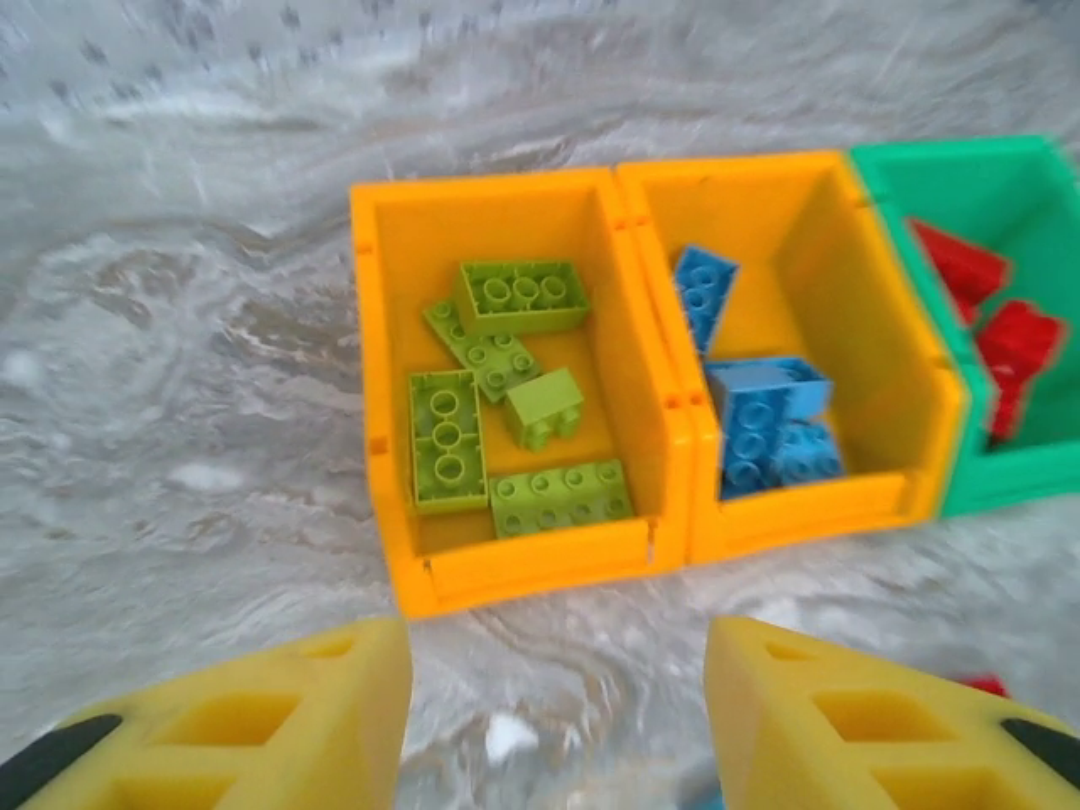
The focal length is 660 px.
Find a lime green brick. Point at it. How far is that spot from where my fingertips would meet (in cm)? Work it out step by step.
Where the fingertips would meet: pixel (557, 655), depth ≈ 9.3 cm
Lime green brick: pixel (545, 404), depth ≈ 30.2 cm
Ahead = object depth − fingertip depth = 30.2 − 9.3 = 20.9 cm
Right of the fingertips ≈ -0.2 cm
Down from the fingertips ≈ -3.6 cm
Total distance = √(ahead² + right² + down²) = √(20.9² + (-0.2)² + (-3.6)²) = 21.2 cm
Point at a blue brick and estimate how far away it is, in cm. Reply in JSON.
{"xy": [807, 456], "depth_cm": 31.6}
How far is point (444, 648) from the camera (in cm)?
28.6
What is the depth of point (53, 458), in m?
0.303
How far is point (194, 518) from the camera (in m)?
0.298
